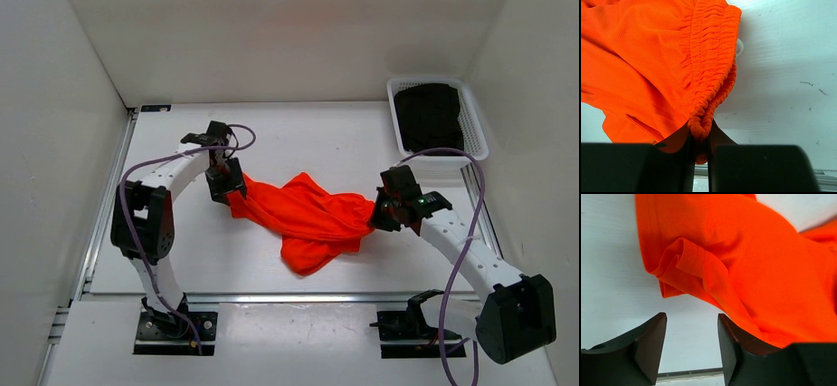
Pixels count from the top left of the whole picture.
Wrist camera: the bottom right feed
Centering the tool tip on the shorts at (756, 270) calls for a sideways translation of seven centimetres to the right.
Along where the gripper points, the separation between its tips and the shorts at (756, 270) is six centimetres.
